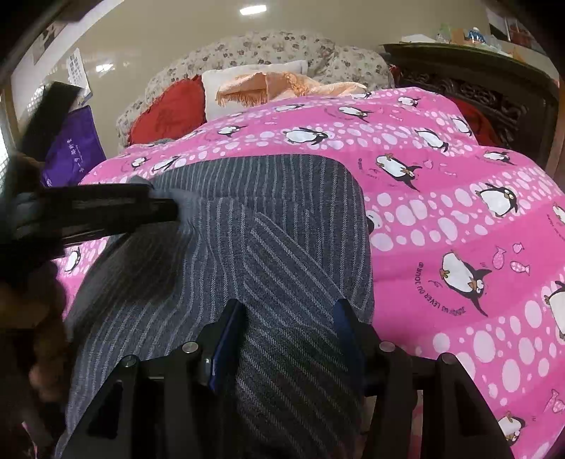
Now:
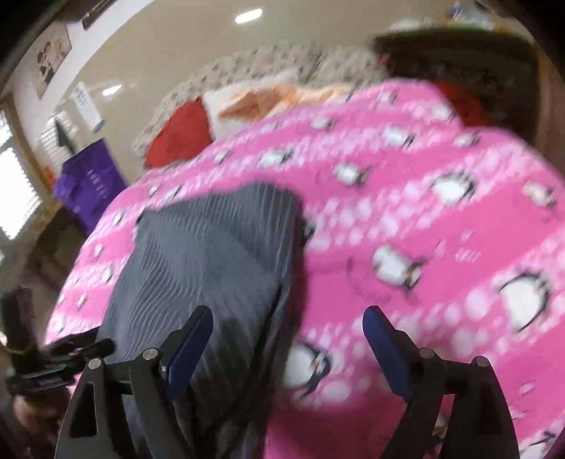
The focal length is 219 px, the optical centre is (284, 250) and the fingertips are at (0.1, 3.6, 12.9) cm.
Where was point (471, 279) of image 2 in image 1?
[526, 290]
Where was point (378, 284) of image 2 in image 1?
[451, 292]
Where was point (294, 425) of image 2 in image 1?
out of view
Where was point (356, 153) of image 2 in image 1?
[400, 146]
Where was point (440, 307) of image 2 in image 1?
[506, 317]
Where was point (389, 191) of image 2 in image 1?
[440, 193]
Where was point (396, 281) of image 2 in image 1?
[465, 288]
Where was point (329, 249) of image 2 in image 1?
[393, 248]
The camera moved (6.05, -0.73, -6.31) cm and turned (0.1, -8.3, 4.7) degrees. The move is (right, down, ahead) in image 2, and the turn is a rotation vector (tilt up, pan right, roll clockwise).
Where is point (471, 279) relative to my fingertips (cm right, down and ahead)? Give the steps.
In image 1: (526, 290)
Lens distortion: too large to triangulate
Depth by eye ~ 12.1 cm
Right of the camera ~ 14.4 cm
Down from the camera ~ 2.2 cm
From the fingertips = (right, down, depth) - fingertips = (14.4, 2.2, 12.1) - (0.1, 3.6, 12.9) = (14.3, -1.4, -0.8) cm
Between the fingers? no
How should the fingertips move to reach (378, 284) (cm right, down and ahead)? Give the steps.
In image 1: (451, 292)
Lens distortion: too large to triangulate
Depth by eye ~ 16.4 cm
Right of the camera ~ 7.6 cm
Down from the camera ~ 2.7 cm
From the fingertips = (right, down, depth) - fingertips = (7.6, 2.7, 16.4) - (0.1, 3.6, 12.9) = (7.5, -0.9, 3.5) cm
Between the fingers? no
